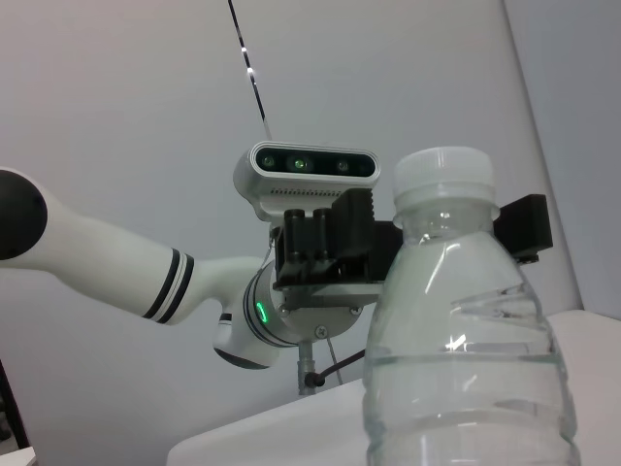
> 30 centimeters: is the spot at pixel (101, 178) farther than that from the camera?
Yes
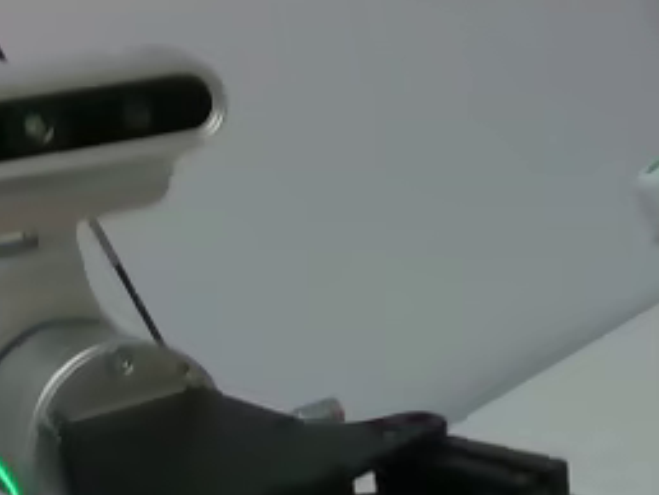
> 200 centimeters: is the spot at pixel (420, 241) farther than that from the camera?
No
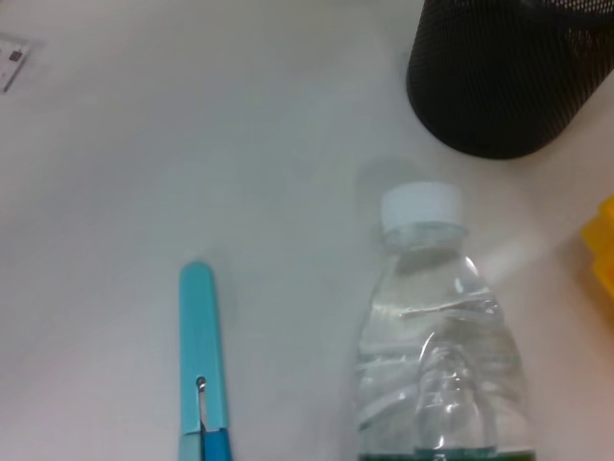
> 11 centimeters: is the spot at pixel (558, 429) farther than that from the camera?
Yes
